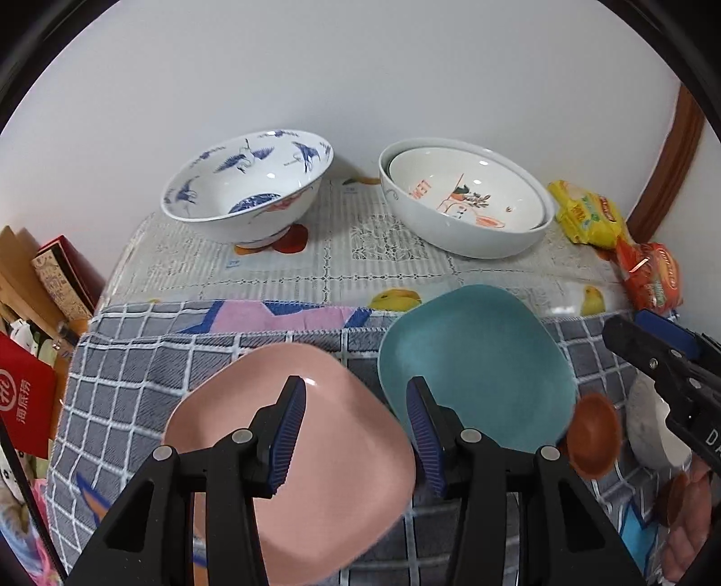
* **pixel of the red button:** can't see any red button
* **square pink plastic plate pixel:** (311, 492)
